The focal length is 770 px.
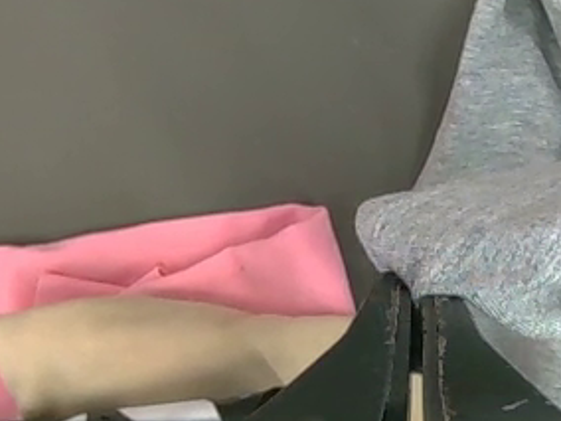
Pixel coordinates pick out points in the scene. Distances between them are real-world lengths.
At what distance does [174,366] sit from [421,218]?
17.4cm

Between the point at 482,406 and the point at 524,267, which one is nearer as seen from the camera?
the point at 482,406

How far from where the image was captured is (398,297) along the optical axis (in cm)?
12.7

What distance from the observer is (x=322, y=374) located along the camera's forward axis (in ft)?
0.311

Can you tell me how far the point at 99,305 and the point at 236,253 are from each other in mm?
56

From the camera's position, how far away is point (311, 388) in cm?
9.1

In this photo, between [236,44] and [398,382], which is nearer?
[398,382]

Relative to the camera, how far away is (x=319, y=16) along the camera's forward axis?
31.6cm

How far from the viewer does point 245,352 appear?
0.298 meters

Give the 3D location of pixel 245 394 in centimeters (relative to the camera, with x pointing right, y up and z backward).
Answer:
(-1.2, -6.8, -29.6)

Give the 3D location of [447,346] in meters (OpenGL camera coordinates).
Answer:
(0.022, -0.018, -0.100)

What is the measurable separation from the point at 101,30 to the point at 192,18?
0.133ft

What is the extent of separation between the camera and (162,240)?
13.68 inches

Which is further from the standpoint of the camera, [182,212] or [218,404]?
[182,212]

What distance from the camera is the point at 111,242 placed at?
354 millimetres

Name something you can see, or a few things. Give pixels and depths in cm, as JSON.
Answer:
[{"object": "tan strip", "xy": [147, 346], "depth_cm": 30.5}, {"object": "pink cloth", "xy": [137, 261], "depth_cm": 35.0}]

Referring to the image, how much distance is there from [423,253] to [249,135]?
0.204 m

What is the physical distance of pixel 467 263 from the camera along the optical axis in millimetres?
137
